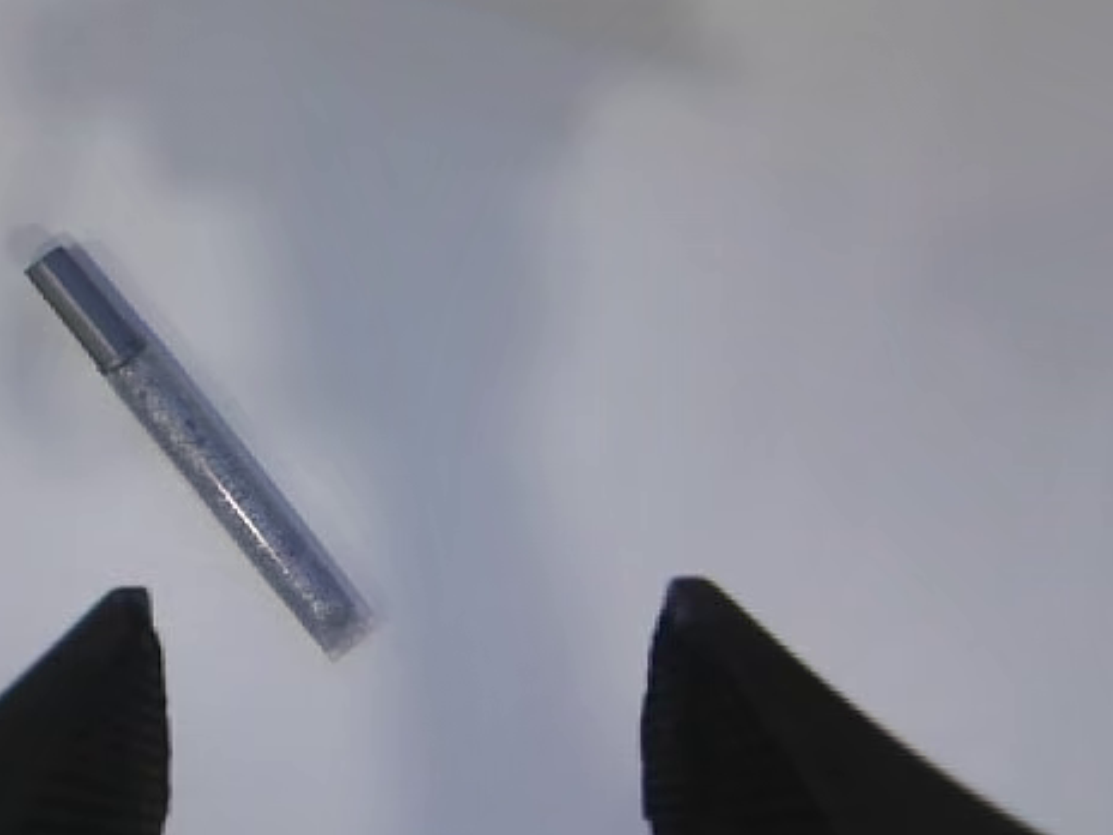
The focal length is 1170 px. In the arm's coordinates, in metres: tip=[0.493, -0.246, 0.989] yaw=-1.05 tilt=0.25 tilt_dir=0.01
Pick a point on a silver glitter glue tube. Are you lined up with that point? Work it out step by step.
Silver glitter glue tube: pixel (145, 373)
Spot straight below the gripper: (296, 313)
Error right in the picture ≈ -0.039 m
Error up in the picture ≈ -0.012 m
Picture right, in the arm's axes = (cos(yaw), sin(yaw)) = (cos(-1.05), sin(-1.05)) = (0.498, -0.867)
Picture up, in the arm's axes = (-sin(yaw), cos(yaw)) = (0.867, 0.498)
Move = error right · picture right + error up · picture up = -0.039 · (0.498, -0.867) + (-0.012) · (0.867, 0.498) = (-0.030, 0.028) m
New position = tip + move = (0.493, -0.246) + (-0.030, 0.028) = (0.463, -0.218) m
Length of the move = √((-0.030)² + 0.028²) = 0.041 m
Lined up (within 0.02 m)? 0.041 ≥ 0.02, so no
